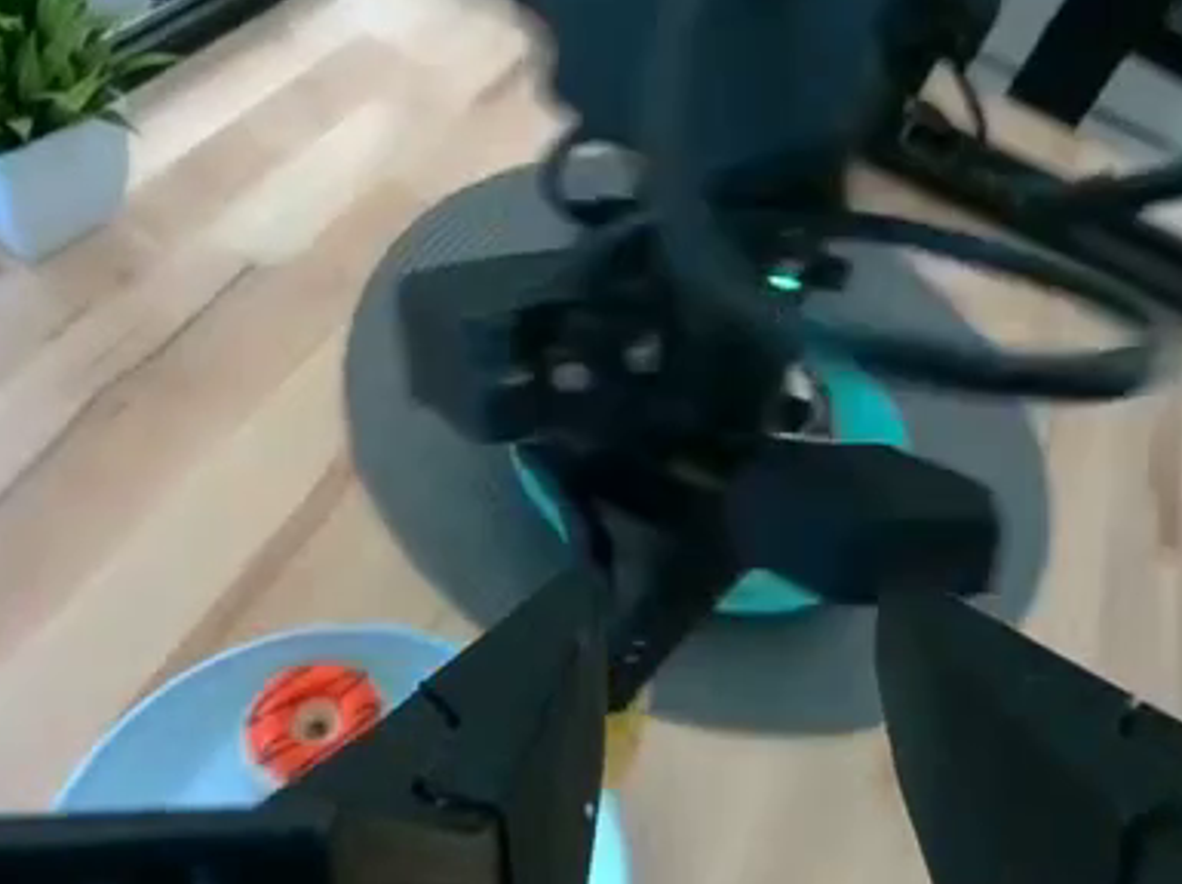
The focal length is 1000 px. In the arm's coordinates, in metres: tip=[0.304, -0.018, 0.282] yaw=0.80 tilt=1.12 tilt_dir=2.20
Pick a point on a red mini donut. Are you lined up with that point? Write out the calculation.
Red mini donut: pixel (320, 707)
Spot straight below the gripper: below the picture
Gap right in the picture ~ -0.054 m
Gap up in the picture ~ 0.106 m
Picture right, in the arm's axes = (cos(yaw), sin(yaw)) = (cos(0.80), sin(0.80)) = (0.697, 0.717)
Picture up, in the arm's axes = (-sin(yaw), cos(yaw)) = (-0.717, 0.697)
Move = gap right * picture right + gap up * picture up = -0.054 * (0.697, 0.717) + 0.106 * (-0.717, 0.697) = (-0.114, 0.035) m
Goal = tip + move = (0.304, -0.018) + (-0.114, 0.035) = (0.190, 0.017) m
Length of the move = sqrt((-0.114)**2 + 0.035**2) = 0.119 m
Lined up (within 0.02 m)? 0.119 >= 0.02, so no
